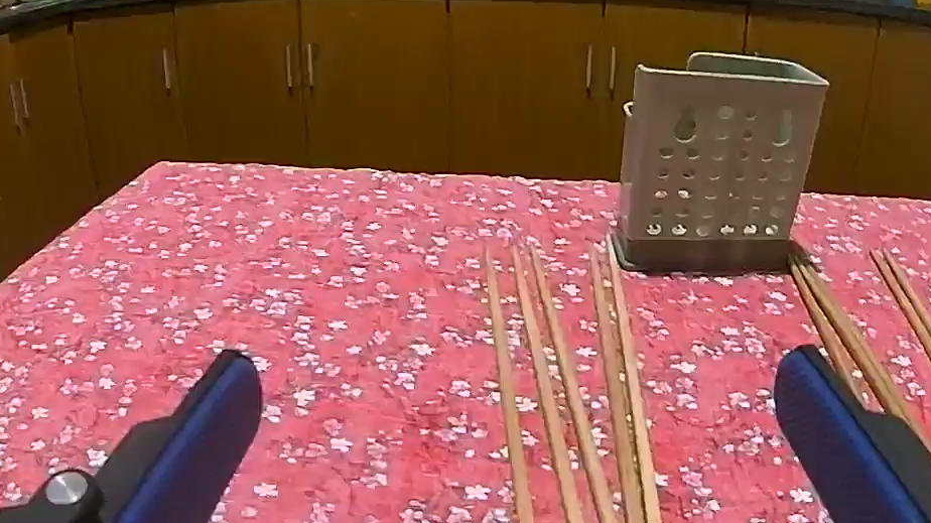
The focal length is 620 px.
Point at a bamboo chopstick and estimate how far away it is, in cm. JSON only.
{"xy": [543, 279], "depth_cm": 40.0}
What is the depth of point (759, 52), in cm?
149.4
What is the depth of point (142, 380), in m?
0.279
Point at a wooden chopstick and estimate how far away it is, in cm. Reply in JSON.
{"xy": [499, 324], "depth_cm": 34.9}
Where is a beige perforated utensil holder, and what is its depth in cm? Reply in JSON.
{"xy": [722, 133], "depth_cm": 38.7}
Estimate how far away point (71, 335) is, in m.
0.302
